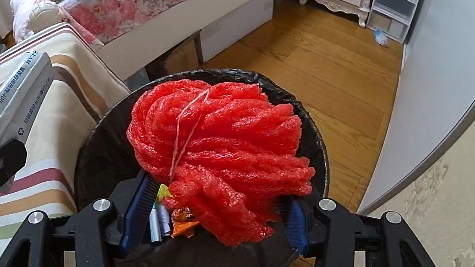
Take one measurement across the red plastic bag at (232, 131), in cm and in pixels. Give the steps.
Actual size ≈ 5.2 cm
Edges: (184, 207), (260, 89)
Size in pixels = √((260 - 184)² + (207 - 89)²) = 140 px
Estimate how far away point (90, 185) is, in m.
0.223
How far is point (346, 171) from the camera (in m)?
0.742
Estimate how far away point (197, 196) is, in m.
0.074
